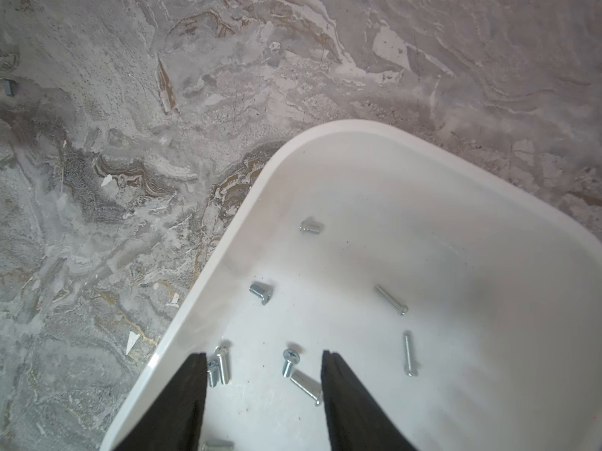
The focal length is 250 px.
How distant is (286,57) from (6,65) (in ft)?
1.02

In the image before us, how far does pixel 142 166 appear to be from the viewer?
208 mm

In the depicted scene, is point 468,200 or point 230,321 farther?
point 230,321

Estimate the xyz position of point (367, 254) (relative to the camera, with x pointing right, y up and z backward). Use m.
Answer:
(0.045, -0.019, -0.186)

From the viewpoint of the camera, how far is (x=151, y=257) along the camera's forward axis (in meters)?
0.20

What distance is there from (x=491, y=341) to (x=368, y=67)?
19.5cm

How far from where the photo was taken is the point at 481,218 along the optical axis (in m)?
0.15

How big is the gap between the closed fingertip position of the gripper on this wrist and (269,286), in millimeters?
94

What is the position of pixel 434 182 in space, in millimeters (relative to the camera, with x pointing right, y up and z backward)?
(67, 21, -140)

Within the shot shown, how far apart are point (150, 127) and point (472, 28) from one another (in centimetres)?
26.3

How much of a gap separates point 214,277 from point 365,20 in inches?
8.47

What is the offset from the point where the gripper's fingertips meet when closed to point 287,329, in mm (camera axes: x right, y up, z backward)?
(2, -21, -90)

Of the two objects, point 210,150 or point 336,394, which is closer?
point 336,394

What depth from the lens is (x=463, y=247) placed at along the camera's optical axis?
7.05 inches

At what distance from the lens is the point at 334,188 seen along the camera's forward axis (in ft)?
0.62

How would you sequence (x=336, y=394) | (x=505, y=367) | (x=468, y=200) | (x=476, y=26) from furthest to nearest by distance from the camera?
(x=476, y=26) → (x=505, y=367) → (x=468, y=200) → (x=336, y=394)

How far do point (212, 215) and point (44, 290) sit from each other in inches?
6.92

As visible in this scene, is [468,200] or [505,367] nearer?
[468,200]

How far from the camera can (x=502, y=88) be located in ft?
0.64

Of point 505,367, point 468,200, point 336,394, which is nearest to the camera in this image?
point 336,394

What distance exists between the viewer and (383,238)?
187 mm

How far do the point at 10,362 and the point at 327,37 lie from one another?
390mm

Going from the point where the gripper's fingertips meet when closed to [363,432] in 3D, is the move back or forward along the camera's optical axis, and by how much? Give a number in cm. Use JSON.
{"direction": "back", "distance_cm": 3.2}

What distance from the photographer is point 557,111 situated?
191 millimetres

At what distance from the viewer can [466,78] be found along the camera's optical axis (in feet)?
0.65

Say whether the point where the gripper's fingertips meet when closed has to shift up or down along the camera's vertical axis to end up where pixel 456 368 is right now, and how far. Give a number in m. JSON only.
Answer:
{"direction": "down", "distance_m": 0.036}

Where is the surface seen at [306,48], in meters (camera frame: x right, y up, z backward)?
(0.003, 0.135, -0.207)
